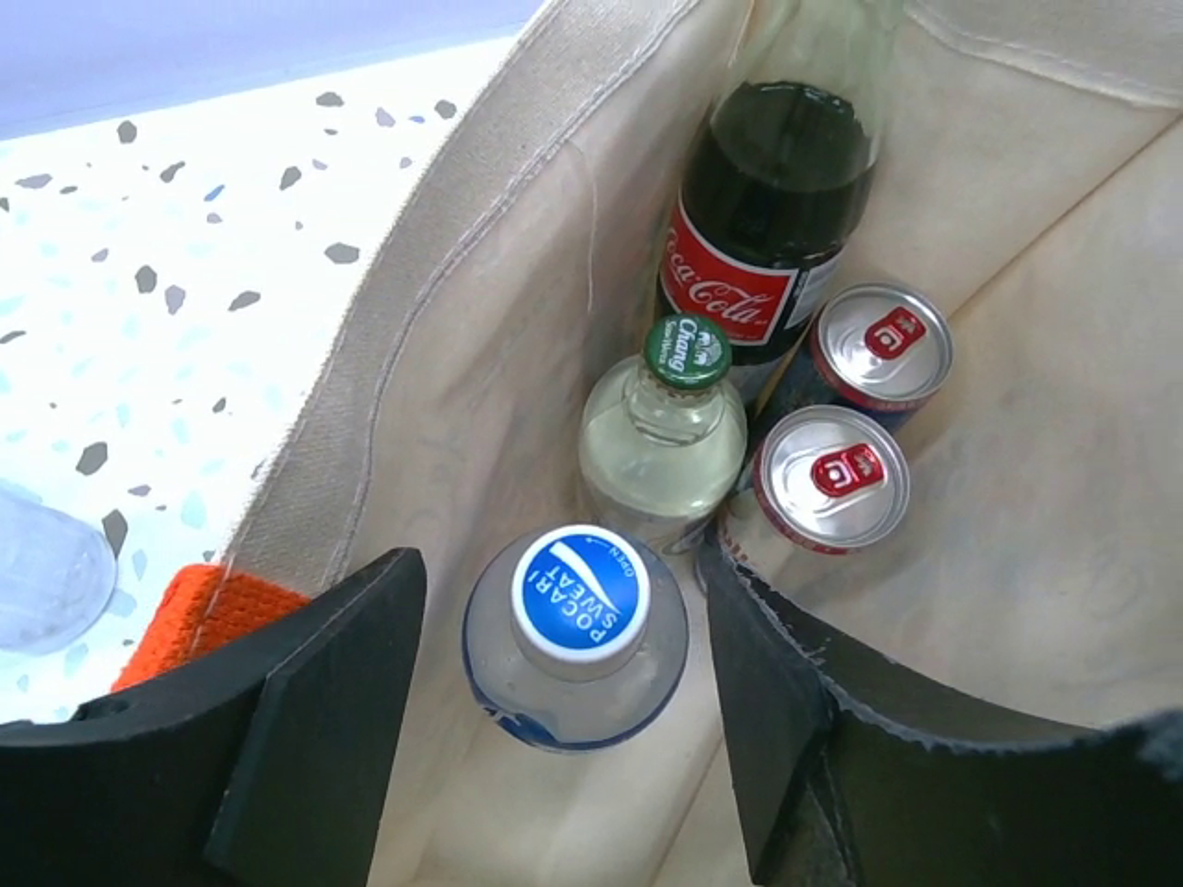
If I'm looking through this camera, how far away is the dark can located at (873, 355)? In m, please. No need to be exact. 0.27
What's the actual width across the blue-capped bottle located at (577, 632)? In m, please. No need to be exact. 0.06
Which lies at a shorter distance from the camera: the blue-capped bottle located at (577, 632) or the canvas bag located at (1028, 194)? blue-capped bottle
